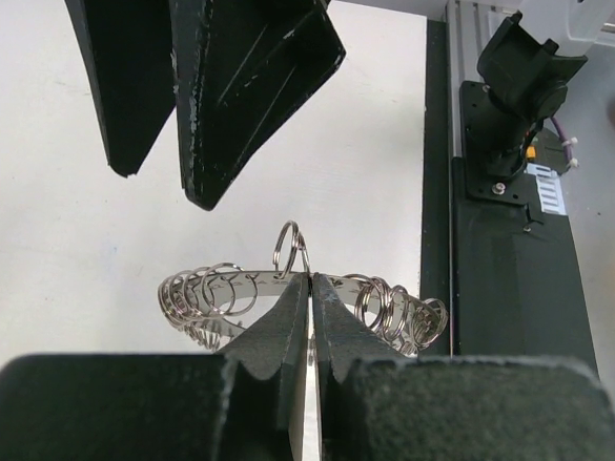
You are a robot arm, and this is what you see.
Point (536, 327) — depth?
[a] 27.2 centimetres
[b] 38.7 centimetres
[b]

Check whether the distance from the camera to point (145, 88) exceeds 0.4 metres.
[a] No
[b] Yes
[a]

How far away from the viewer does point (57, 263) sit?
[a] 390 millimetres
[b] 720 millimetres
[a]

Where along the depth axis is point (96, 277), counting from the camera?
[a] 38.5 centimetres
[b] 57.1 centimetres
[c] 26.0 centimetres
[a]

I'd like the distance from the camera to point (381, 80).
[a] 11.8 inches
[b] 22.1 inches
[b]

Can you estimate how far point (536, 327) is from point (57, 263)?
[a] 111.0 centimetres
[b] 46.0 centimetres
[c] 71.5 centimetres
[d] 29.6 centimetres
[b]

